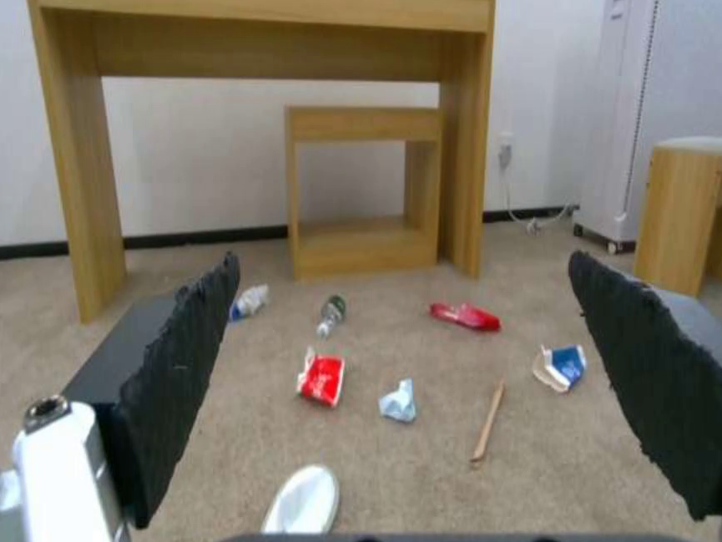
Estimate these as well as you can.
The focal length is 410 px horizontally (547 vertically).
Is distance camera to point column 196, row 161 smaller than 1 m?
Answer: no
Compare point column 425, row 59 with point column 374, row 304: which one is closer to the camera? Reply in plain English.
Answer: That's point column 374, row 304.
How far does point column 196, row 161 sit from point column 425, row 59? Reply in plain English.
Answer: About 1.07 m.
